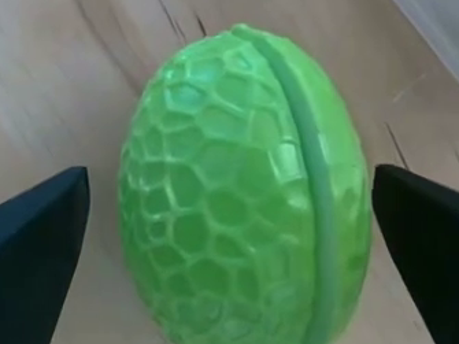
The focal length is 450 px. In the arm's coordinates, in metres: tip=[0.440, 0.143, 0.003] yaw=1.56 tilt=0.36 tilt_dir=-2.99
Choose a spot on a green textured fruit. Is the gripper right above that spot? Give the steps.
Green textured fruit: at (248, 189)
Going straight down, the gripper lands at: (234, 184)
Error right in the image: about 0.001 m
Error up in the image: about 0.006 m
Image right, in the arm's axes = (cos(yaw), sin(yaw)) = (cos(1.56), sin(1.56)) = (0.011, 1.000)
Image up, in the arm's axes = (-sin(yaw), cos(yaw)) = (-1.000, 0.011)
Move = error right * image right + error up * image up = 0.001 * (0.011, 1.000) + 0.006 * (-1.000, 0.011) = (-0.006, 0.001) m
New position = tip + move = (0.440, 0.143) + (-0.006, 0.001) = (0.434, 0.144) m
Length of the move = sqrt((-0.006)^2 + 0.001^2) = 0.006 m
Lined up (within 0.02 m)? 0.006 < 0.02, so yes
